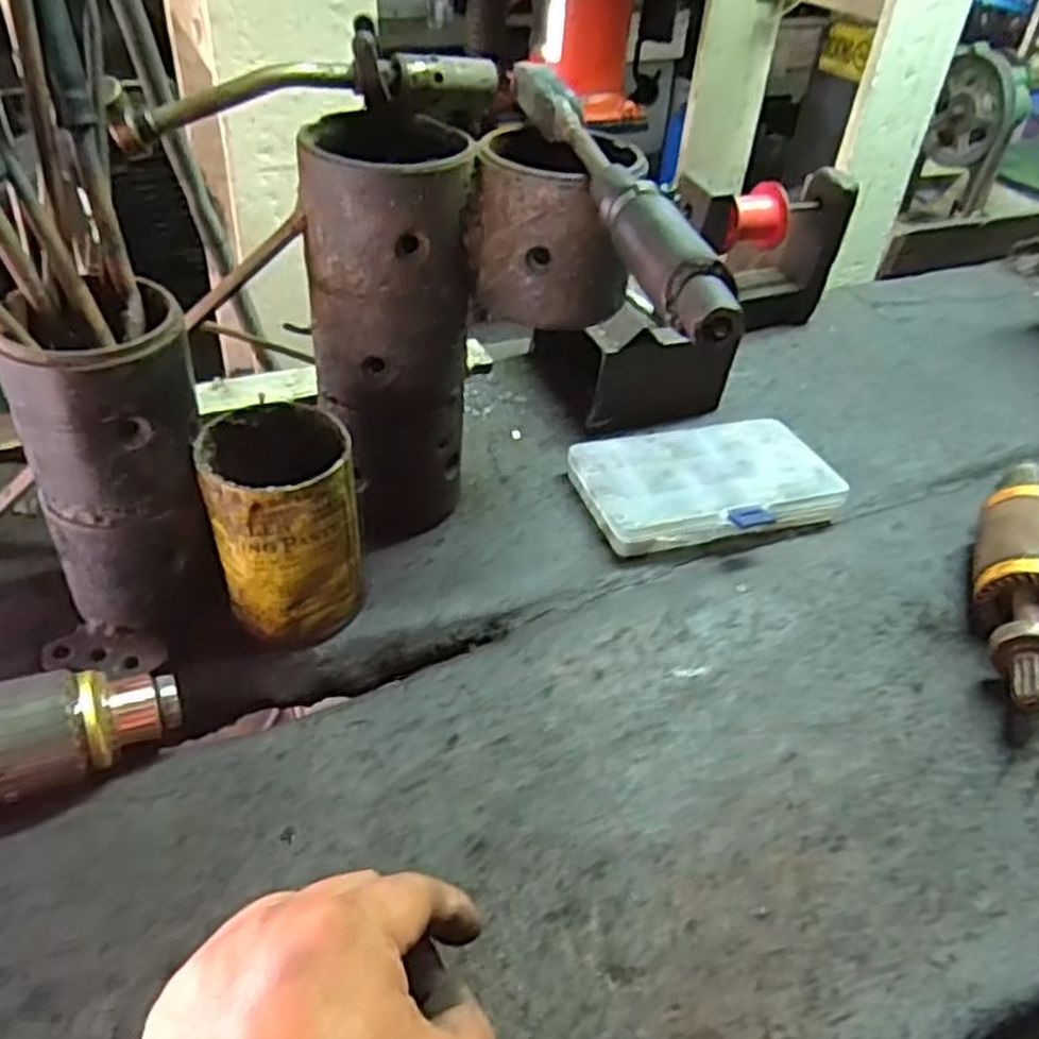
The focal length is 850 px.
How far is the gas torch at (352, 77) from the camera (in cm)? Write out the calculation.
Opposite edges: (111, 129), (496, 67)
True size across the line of sight ≈ 20.4 cm
Size in the image = √((496 - 111)² + (129 - 67)²) = 390 px
Distance = focal length × true size / size in the image = 850 × 20.4 / 390 = 44.5 cm
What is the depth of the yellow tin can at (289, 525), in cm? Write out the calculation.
Opposite edges: (267, 402), (302, 648)
True size across the line of sight ≈ 13.4 cm
Size in the image = √((302 - 267)² + (648 - 402)²) = 248 px
Distance = focal length × true size / size in the image = 850 × 13.4 / 248 = 45.9 cm
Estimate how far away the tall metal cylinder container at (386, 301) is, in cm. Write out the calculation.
Opposite edges: (386, 114), (386, 544)
True size across the line of sight ≈ 25.7 cm
Size in the image = 544 - 114 = 430 px
Distance = focal length × true size / size in the image = 850 × 25.7 / 430 = 50.8 cm
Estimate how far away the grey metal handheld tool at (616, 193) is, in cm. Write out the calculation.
Opposite edges: (530, 61), (727, 339)
True size across the line of sight ≈ 15.6 cm
Size in the image = √((727 - 530)² + (339 - 61)²) = 341 px
Distance = focal length × true size / size in the image = 850 × 15.6 / 341 = 38.9 cm
